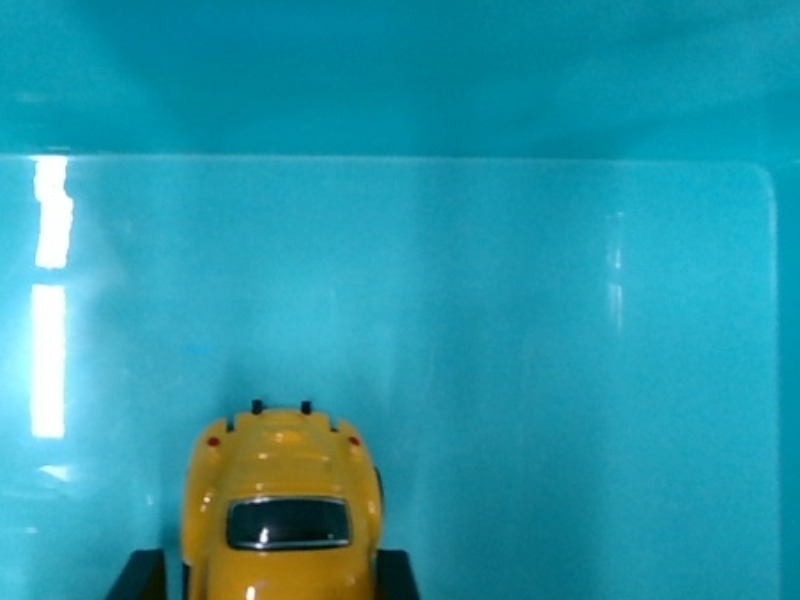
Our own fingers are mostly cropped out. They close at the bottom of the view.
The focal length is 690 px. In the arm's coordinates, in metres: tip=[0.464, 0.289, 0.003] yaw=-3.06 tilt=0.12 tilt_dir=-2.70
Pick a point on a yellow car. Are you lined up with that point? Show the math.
Yellow car: at (280, 531)
Spot straight below the gripper: (268, 585)
Gap right in the image ~ 0.002 m
Gap up in the image ~ 0.024 m
Image right, in the arm's axes = (cos(yaw), sin(yaw)) = (cos(-3.06), sin(-3.06)) = (-0.997, -0.082)
Image up, in the arm's axes = (-sin(yaw), cos(yaw)) = (0.082, -0.997)
Move = gap right * image right + gap up * image up = 0.002 * (-0.997, -0.082) + 0.024 * (0.082, -0.997) = (0.000, -0.024) m
Goal = tip + move = (0.464, 0.289) + (0.000, -0.024) = (0.464, 0.265) m
Length of the move = sqrt(0.000**2 + (-0.024)**2) = 0.024 m
Lined up (within 0.02 m)? 0.024 >= 0.02, so no
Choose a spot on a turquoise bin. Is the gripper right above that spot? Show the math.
Turquoise bin: at (492, 176)
Spot straight below the gripper: (268, 585)
Gap right in the image ~ 0.062 m
Gap up in the image ~ 0.100 m
Image right, in the arm's axes = (cos(yaw), sin(yaw)) = (cos(-3.06), sin(-3.06)) = (-0.997, -0.082)
Image up, in the arm's axes = (-sin(yaw), cos(yaw)) = (0.082, -0.997)
Move = gap right * image right + gap up * image up = 0.062 * (-0.997, -0.082) + 0.100 * (0.082, -0.997) = (-0.054, -0.105) m
Goal = tip + move = (0.464, 0.289) + (-0.054, -0.105) = (0.410, 0.184) m
Length of the move = sqrt((-0.054)**2 + (-0.105)**2) = 0.118 m
Lined up (within 0.02 m)? 0.118 >= 0.02, so no
